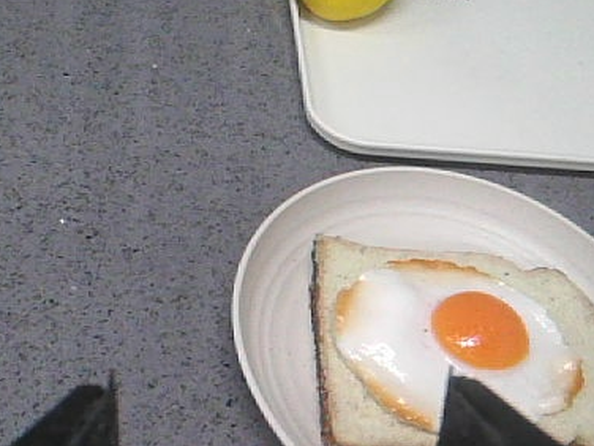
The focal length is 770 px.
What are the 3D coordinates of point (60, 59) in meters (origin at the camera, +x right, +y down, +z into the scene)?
(-0.135, -0.093, 0.443)

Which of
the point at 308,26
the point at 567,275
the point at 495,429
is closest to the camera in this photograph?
the point at 495,429

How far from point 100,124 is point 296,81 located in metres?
0.124

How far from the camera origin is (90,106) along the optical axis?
1.381 ft

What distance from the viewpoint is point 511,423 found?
96 mm

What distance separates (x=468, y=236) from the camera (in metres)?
0.398

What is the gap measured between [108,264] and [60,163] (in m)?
0.069

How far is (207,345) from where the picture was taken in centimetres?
33.2

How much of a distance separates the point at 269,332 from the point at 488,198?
0.140m

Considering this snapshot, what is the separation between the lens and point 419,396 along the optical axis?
0.306 metres

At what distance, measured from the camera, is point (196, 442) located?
0.300m

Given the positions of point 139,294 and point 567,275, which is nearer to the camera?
point 139,294

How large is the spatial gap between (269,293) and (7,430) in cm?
12.2

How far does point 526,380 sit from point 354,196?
0.121 metres

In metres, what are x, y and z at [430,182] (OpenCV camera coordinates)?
(0.068, -0.020, 0.397)

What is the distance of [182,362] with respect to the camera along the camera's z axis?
0.323 meters

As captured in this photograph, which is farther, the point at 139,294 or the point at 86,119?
the point at 86,119

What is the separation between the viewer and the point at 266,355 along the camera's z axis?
32.3cm

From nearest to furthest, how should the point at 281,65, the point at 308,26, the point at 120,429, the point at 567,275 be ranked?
the point at 120,429 → the point at 567,275 → the point at 281,65 → the point at 308,26

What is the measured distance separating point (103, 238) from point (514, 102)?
0.914 feet

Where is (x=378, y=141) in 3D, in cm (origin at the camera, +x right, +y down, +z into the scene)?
(4.5, -4.5, 42.8)

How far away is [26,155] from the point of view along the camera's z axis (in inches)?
15.23

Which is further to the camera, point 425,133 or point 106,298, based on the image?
point 425,133
